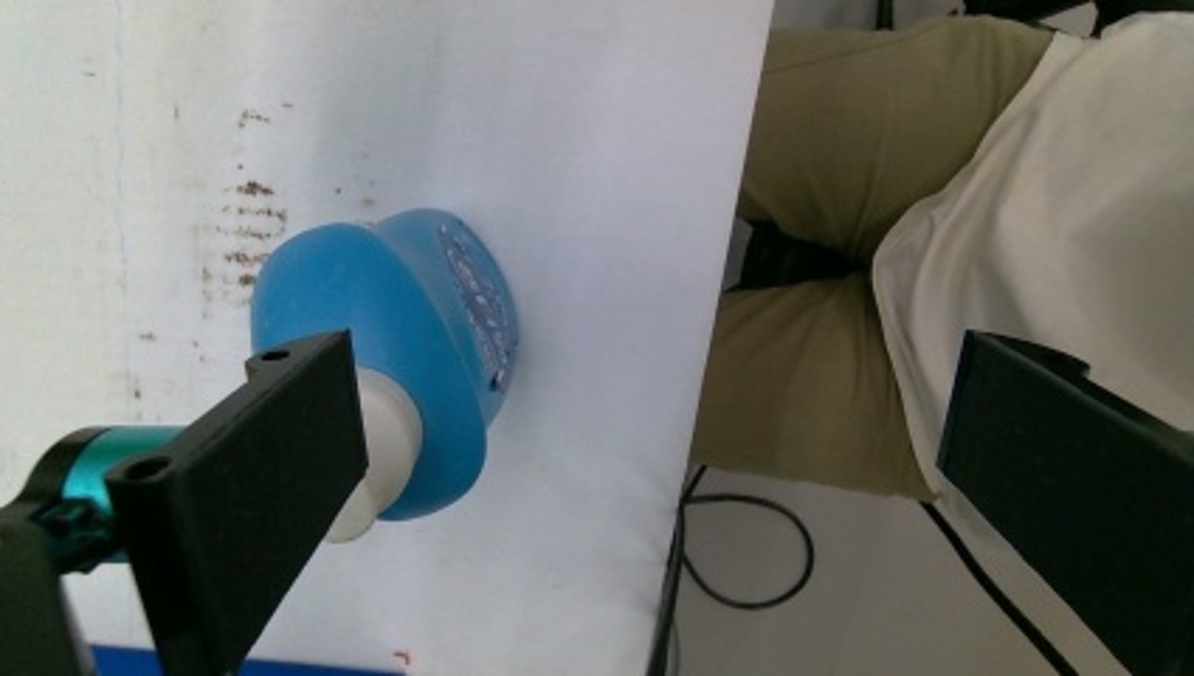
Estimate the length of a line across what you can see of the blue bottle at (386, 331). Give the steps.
True span ≈ 7.9 cm
Opposite edges: (343, 226), (455, 499)
Span in pixels = √((455 − 343)² + (499 − 226)²) = 295 px
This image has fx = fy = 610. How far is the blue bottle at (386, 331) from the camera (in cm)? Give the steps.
Depth = focal length × true span ÷ span in pixels = 610 × 7.9 ÷ 295 = 16.3 cm
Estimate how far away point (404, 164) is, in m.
0.300
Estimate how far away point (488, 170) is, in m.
0.304
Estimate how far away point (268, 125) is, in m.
0.291
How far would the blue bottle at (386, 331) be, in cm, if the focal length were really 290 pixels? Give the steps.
Depth = focal length × true span ÷ span in pixels = 290 × 7.9 ÷ 295 = 7.8 cm
